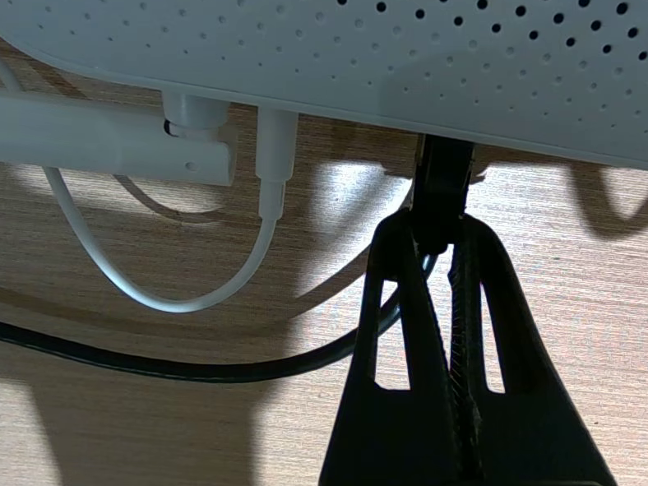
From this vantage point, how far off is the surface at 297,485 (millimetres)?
215 mm
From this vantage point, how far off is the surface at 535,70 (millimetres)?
86 mm
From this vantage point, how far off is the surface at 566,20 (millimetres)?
81 mm
